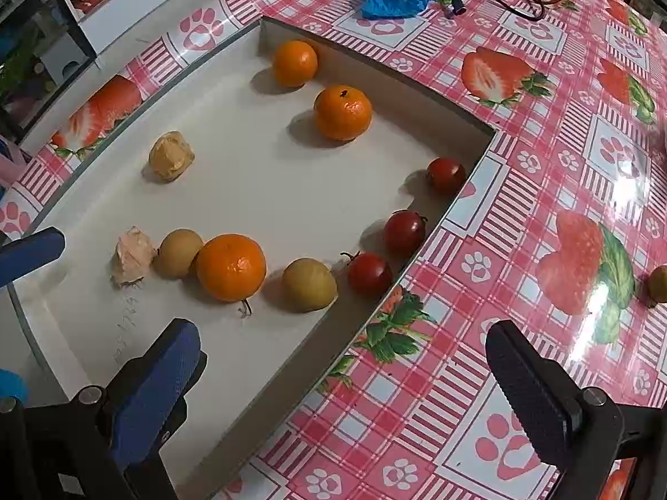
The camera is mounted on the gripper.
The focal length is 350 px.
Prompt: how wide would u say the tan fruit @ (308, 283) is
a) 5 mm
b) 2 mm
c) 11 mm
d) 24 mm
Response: d

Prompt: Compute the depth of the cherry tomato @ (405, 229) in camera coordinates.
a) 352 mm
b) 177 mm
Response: b

